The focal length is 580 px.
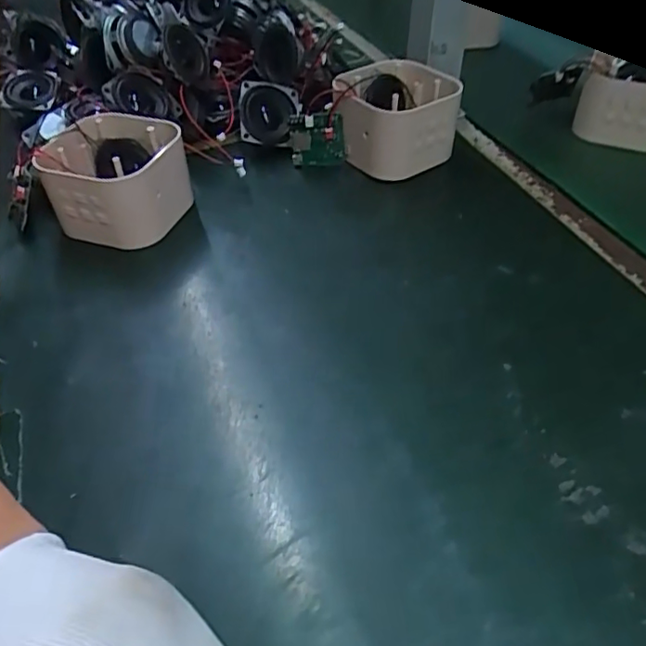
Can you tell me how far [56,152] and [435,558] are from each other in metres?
0.365

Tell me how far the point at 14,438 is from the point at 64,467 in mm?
38

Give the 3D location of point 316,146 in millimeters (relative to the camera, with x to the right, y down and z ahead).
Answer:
(-5, -149, 489)

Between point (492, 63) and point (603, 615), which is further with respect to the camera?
point (492, 63)

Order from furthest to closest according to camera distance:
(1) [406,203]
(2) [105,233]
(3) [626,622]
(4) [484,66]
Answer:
(4) [484,66] > (1) [406,203] > (2) [105,233] > (3) [626,622]

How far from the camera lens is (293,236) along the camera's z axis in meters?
0.431

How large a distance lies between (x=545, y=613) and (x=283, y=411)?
15.9 centimetres

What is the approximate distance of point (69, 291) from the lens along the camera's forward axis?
0.409 m

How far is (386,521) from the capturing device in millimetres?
277

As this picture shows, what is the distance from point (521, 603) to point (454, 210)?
29.4 centimetres

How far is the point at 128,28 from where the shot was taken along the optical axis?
0.477m

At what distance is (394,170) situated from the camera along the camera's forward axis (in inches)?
19.07

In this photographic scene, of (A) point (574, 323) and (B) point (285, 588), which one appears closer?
(B) point (285, 588)

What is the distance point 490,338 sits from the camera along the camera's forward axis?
35.0 cm

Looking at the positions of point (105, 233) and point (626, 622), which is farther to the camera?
point (105, 233)

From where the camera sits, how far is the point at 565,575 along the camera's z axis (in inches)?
9.98

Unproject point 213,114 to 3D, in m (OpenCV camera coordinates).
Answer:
(-0.101, -0.193, 0.538)

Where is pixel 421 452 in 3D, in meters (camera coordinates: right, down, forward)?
(0.051, 0.067, 0.301)

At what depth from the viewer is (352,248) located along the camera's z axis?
1.397 feet

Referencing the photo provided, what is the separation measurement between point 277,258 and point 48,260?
0.171 metres

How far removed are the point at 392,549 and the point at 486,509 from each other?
1.95 inches

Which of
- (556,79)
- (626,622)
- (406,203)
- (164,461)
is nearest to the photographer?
(626,622)

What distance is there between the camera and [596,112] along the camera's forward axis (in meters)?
0.515
